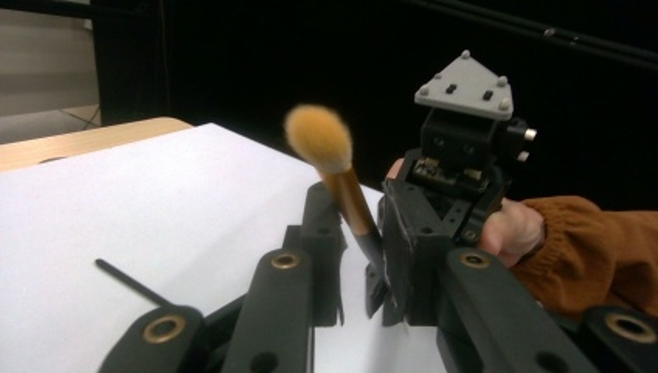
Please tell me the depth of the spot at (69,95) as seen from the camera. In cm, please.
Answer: Approx. 146.1 cm
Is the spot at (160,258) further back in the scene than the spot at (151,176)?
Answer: No
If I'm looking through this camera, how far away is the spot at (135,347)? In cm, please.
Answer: Approx. 4.9 cm
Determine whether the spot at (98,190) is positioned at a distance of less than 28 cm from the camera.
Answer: No
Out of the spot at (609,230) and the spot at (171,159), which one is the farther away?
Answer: The spot at (171,159)
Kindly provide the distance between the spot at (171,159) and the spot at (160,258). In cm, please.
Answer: Approx. 20.6 cm
